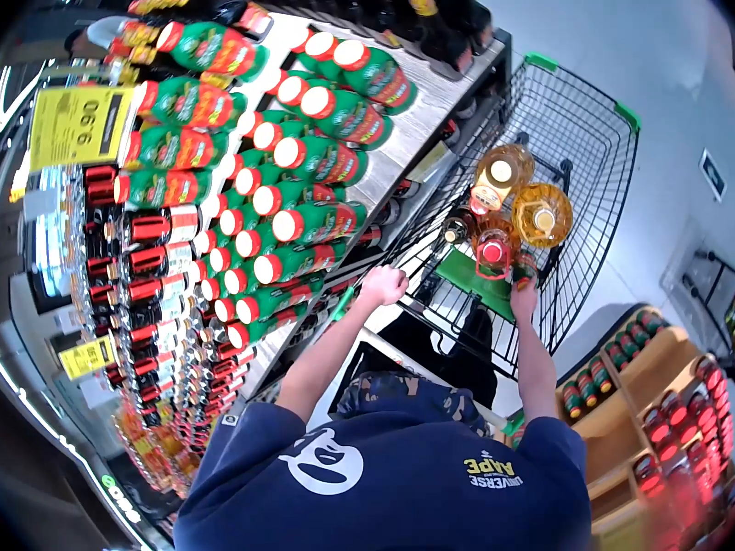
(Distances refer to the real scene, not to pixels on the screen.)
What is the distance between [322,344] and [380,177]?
1.265 ft

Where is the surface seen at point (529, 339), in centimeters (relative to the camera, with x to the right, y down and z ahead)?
(33.5, 13.3, 50.9)

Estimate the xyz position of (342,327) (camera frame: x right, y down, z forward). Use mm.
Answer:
(-47, 96, 520)

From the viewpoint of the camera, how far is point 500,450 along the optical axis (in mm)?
284

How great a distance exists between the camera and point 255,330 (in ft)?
2.086

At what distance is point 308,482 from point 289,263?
390 mm

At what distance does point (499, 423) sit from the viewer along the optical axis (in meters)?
0.536

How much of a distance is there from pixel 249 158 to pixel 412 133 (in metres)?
0.354

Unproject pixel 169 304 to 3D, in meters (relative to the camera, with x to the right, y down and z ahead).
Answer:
(-0.588, 0.085, 0.685)

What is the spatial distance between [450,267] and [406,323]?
286mm

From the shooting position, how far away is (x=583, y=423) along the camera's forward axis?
939 mm

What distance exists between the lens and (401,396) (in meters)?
0.518

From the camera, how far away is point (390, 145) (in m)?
0.586

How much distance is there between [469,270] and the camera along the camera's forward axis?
76.8 cm

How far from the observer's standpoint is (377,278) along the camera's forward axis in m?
0.615

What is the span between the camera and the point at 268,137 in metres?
0.438

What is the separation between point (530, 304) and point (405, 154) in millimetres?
482

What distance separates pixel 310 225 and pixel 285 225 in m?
0.045
